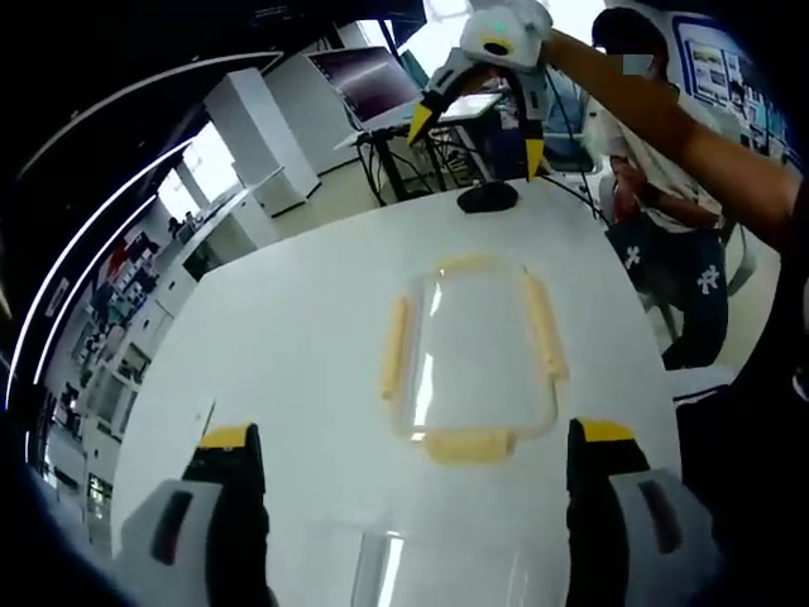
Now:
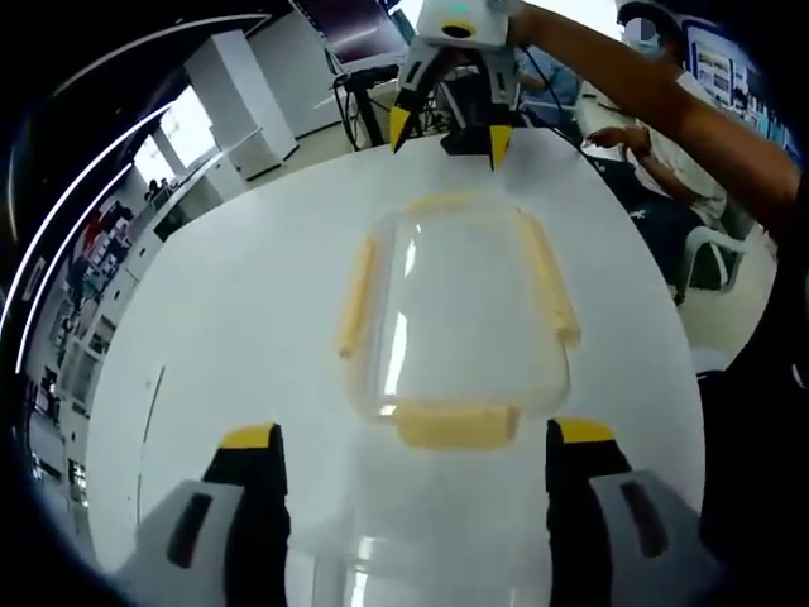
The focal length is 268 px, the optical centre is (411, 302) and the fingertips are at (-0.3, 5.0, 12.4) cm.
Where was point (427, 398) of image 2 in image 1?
[448, 428]
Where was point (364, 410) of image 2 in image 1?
[400, 437]
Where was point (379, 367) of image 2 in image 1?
[412, 404]
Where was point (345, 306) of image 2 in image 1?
[385, 357]
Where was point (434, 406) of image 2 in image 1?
[453, 434]
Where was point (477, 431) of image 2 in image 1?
[484, 452]
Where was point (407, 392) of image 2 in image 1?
[433, 423]
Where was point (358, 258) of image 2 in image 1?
[394, 316]
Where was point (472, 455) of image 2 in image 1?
[481, 469]
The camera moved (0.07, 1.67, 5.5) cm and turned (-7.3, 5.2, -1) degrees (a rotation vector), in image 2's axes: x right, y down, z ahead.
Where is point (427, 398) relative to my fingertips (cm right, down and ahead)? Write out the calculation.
In image 1: (448, 428)
Lens distortion: too large to triangulate
Depth by eye ≈ 15.5 cm
Right of the camera ≈ 1.0 cm
Down from the camera ≈ 5.8 cm
Offset = (right, down, depth) - fingertips = (1.0, 5.8, 15.5) - (-0.3, 5.0, 12.4) = (1.3, 0.8, 3.1) cm
Between the fingers? no
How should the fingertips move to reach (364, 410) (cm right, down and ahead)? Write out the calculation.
In image 1: (400, 437)
Lens distortion: too large to triangulate
Depth by eye ≈ 16.1 cm
Right of the camera ≈ -3.0 cm
Down from the camera ≈ 7.0 cm
Offset = (right, down, depth) - fingertips = (-3.0, 7.0, 16.1) - (-0.3, 5.0, 12.4) = (-2.7, 2.0, 3.7) cm
Between the fingers? no
